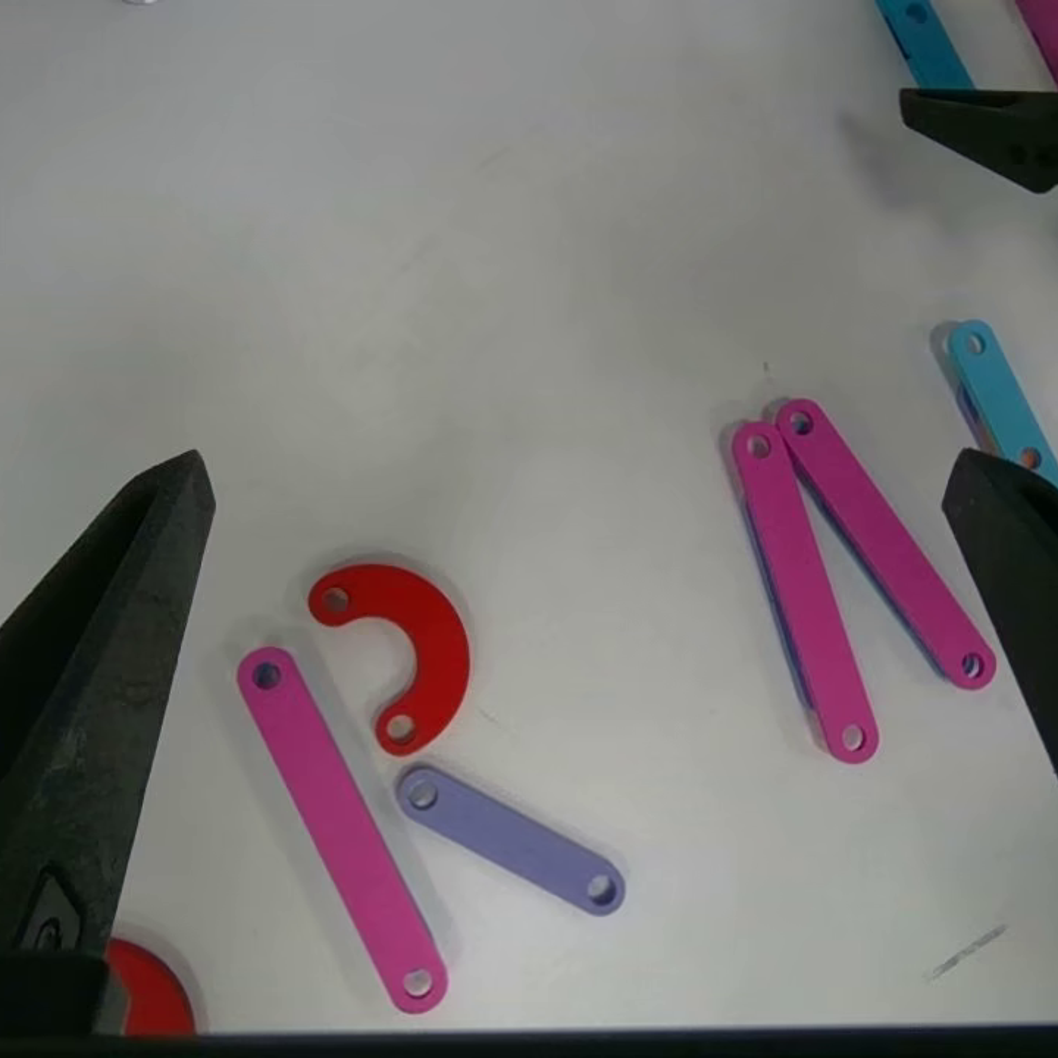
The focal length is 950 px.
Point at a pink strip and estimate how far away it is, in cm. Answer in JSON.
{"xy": [303, 747], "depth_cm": 31.4}
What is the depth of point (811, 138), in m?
0.387
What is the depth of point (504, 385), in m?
0.354
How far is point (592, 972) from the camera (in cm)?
33.0
